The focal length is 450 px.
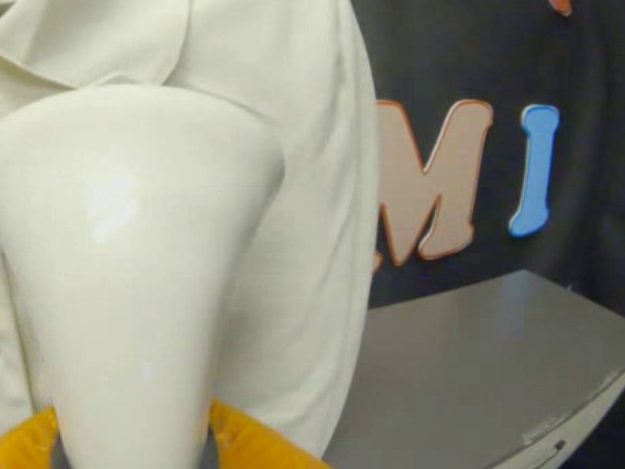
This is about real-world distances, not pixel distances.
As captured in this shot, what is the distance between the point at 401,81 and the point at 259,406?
585mm

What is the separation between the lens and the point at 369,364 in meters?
0.443

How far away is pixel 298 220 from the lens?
0.675 ft

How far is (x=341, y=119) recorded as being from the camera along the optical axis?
211 millimetres

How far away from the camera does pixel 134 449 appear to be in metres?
0.090

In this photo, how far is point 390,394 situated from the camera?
396 mm

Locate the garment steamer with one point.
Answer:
[131,255]

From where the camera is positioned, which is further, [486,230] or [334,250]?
[486,230]

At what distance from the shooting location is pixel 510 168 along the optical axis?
831 millimetres

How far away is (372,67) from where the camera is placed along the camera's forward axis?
2.022 ft

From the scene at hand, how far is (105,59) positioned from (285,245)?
0.396ft

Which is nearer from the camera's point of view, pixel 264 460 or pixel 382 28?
pixel 264 460

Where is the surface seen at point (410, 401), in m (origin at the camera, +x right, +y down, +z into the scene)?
(0.103, 0.171, 0.385)

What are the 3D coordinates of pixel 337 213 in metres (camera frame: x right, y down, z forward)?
(0.012, -0.011, 0.216)

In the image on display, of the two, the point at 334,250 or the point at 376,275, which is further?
the point at 376,275

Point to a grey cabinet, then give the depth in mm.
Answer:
(484,378), 419 mm

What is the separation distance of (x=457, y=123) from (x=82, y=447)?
753 millimetres

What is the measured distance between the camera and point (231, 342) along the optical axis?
0.204 metres

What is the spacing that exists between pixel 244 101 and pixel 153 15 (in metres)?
0.058
